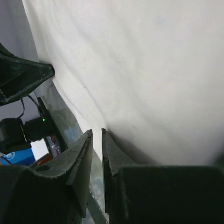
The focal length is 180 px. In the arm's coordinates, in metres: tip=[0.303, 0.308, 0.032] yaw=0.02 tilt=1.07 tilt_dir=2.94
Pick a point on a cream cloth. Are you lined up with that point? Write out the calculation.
Cream cloth: pixel (160, 70)
Going straight down, the gripper lands at: (103, 131)
Offset right in the image ≈ 0.044 m
Offset up in the image ≈ 0.073 m
Image right, in the arm's axes = (cos(yaw), sin(yaw)) = (cos(0.02), sin(0.02)) = (1.000, 0.020)
Image up, in the arm's axes = (-sin(yaw), cos(yaw)) = (-0.020, 1.000)
Move = offset right · image right + offset up · image up = 0.044 · (1.000, 0.020) + 0.073 · (-0.020, 1.000) = (0.043, 0.074) m
Target = tip + move = (0.303, 0.308) + (0.043, 0.074) = (0.346, 0.382) m
Distance to move = √(0.043² + 0.074²) = 0.086 m
Lined up (within 0.02 m)? 0.086 ≥ 0.02, so no
